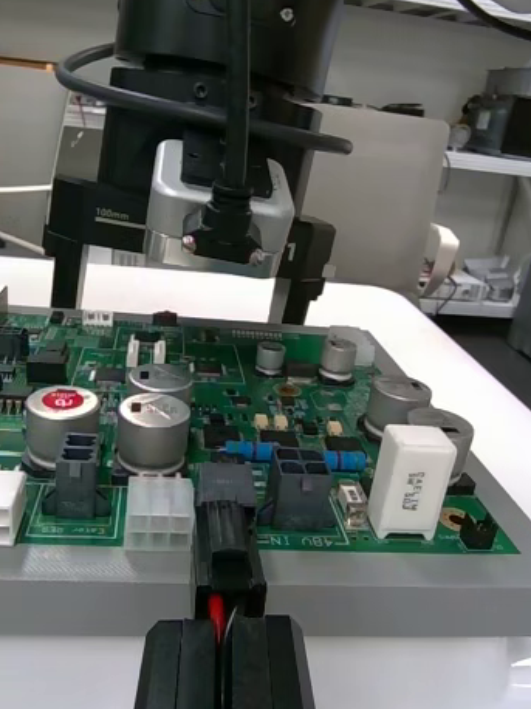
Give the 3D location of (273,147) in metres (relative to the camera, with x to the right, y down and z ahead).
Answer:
(0.003, -0.074, 0.219)

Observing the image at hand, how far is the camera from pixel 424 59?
9.170 feet

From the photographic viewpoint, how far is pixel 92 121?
7.506 feet

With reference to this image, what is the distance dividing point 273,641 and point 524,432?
0.516 metres

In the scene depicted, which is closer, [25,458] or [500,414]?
[25,458]

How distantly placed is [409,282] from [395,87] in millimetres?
1462

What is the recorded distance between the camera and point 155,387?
17.2cm

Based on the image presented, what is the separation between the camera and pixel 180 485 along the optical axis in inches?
5.56

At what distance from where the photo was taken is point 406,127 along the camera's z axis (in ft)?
5.853

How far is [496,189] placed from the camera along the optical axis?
9.981 feet

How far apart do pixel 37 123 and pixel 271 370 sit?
5.369 ft

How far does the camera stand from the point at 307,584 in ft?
0.416

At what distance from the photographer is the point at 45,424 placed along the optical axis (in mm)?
153

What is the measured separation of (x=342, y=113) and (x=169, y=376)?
1756 mm

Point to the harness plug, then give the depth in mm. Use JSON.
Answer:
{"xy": [225, 568], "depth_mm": 112}

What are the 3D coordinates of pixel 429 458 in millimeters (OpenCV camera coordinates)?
(37, 24, 140)

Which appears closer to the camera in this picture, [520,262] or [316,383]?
[316,383]

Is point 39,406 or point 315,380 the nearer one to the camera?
point 39,406
